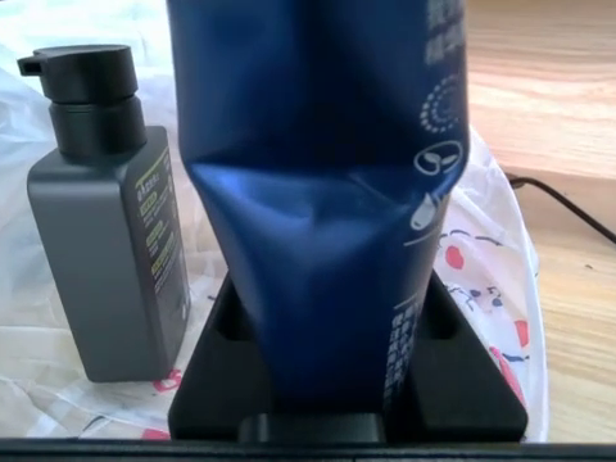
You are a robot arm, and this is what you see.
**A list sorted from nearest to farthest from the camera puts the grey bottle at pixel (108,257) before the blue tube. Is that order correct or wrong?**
wrong

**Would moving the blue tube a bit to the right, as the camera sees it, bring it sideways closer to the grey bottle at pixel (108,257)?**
no

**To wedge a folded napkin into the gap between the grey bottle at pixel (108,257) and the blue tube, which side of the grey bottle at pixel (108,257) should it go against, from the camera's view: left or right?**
right

